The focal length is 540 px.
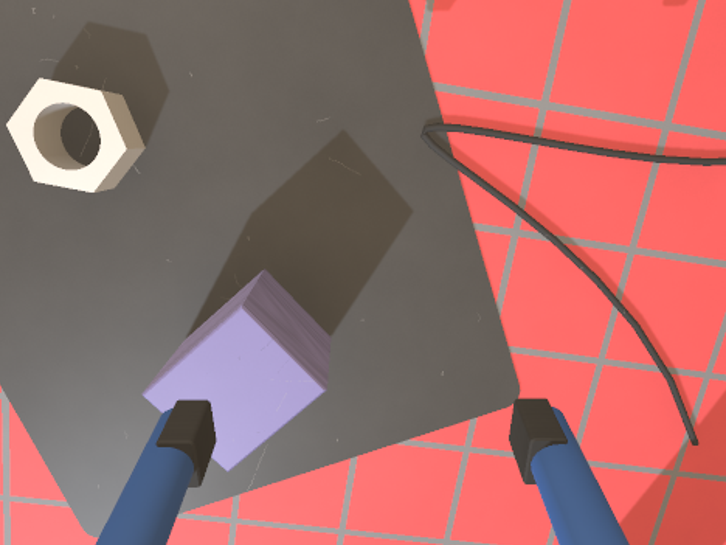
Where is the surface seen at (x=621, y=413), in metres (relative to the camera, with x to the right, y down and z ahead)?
(0.129, 0.071, 0.269)

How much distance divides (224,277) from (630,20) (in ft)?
0.670

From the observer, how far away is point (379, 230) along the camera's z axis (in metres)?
0.242

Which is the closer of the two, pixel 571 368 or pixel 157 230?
pixel 157 230

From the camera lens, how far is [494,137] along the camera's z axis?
23.1cm

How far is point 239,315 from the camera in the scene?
0.627 feet

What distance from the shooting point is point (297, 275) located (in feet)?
0.806

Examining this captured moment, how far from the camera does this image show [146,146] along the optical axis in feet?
0.756

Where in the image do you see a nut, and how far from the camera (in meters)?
(47, 140), 0.218 meters

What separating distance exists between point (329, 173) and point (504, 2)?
9.9 cm

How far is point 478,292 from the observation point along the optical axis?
0.250 meters

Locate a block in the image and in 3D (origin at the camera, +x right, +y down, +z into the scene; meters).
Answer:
(248, 368), at (-0.041, 0.035, 0.196)

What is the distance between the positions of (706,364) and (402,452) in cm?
15.6

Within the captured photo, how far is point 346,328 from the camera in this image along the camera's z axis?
9.94 inches

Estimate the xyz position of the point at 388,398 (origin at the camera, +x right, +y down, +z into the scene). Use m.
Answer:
(0.012, 0.061, 0.262)

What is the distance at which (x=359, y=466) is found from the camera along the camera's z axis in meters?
0.271

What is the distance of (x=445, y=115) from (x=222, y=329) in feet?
0.419

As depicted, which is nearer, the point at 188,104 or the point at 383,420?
the point at 188,104
